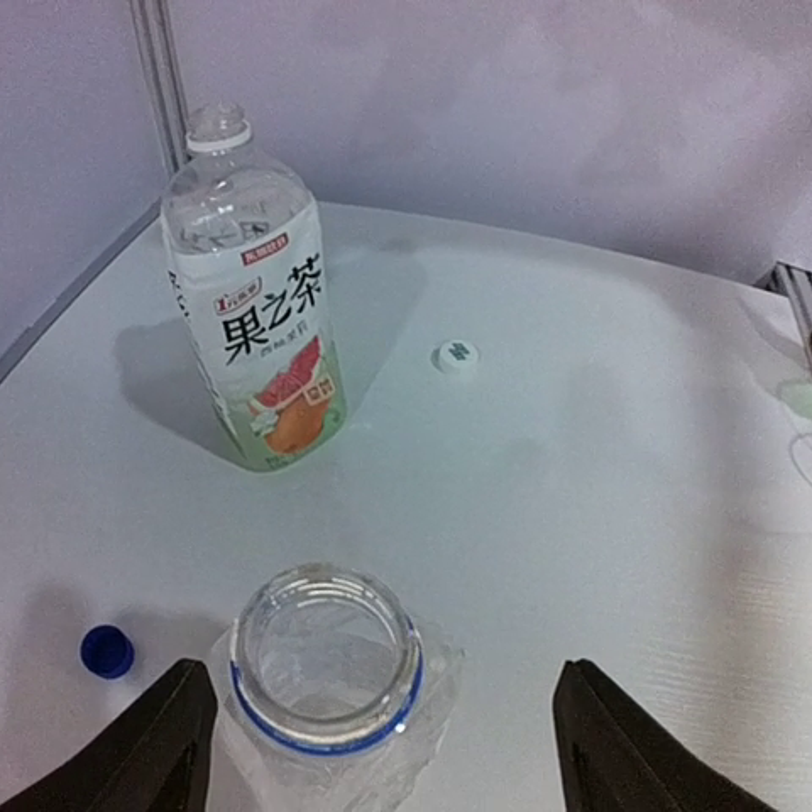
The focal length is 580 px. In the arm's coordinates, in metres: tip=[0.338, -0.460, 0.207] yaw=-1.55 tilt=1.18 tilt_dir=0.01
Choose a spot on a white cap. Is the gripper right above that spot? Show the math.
White cap: pixel (219, 127)
Going straight down, the gripper lands at: (369, 782)
Offset right in the picture ≈ -0.075 m
Offset up in the picture ≈ 0.223 m
Picture right, in the arm's axes = (cos(yaw), sin(yaw)) = (cos(-1.55), sin(-1.55)) = (0.021, -1.000)
Picture up, in the arm's axes = (-sin(yaw), cos(yaw)) = (1.000, 0.021)
Move = offset right × picture right + offset up × picture up = -0.075 × (0.021, -1.000) + 0.223 × (1.000, 0.021) = (0.221, 0.080) m
New position = tip + move = (0.338, -0.460) + (0.221, 0.080) = (0.559, -0.380) m
Distance to move = √(0.221² + 0.080²) = 0.235 m
Lined up (within 0.02 m)? 0.235 ≥ 0.02, so no
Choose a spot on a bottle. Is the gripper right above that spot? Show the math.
Bottle: pixel (241, 224)
Going straight down, the gripper lands at: (369, 782)
Offset right in the picture ≈ -0.065 m
Offset up in the picture ≈ 0.204 m
Picture right, in the arm's axes = (cos(yaw), sin(yaw)) = (cos(-1.55), sin(-1.55)) = (0.021, -1.000)
Picture up, in the arm's axes = (-sin(yaw), cos(yaw)) = (1.000, 0.021)
Move = offset right × picture right + offset up × picture up = -0.065 × (0.021, -1.000) + 0.204 × (1.000, 0.021) = (0.203, 0.069) m
New position = tip + move = (0.338, -0.460) + (0.203, 0.069) = (0.541, -0.391) m
Distance to move = √(0.203² + 0.069²) = 0.214 m
Lined up (within 0.02 m)? 0.214 ≥ 0.02, so no
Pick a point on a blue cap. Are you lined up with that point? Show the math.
Blue cap: pixel (105, 647)
Going straight down, the gripper lands at: (369, 782)
Offset right in the picture ≈ -0.153 m
Offset up in the picture ≈ 0.062 m
Picture right, in the arm's axes = (cos(yaw), sin(yaw)) = (cos(-1.55), sin(-1.55)) = (0.021, -1.000)
Picture up, in the arm's axes = (-sin(yaw), cos(yaw)) = (1.000, 0.021)
Move = offset right × picture right + offset up × picture up = -0.153 × (0.021, -1.000) + 0.062 × (1.000, 0.021) = (0.059, 0.154) m
New position = tip + move = (0.338, -0.460) + (0.059, 0.154) = (0.397, -0.306) m
Distance to move = √(0.059² + 0.154²) = 0.165 m
Lined up (within 0.02 m)? 0.165 ≥ 0.02, so no
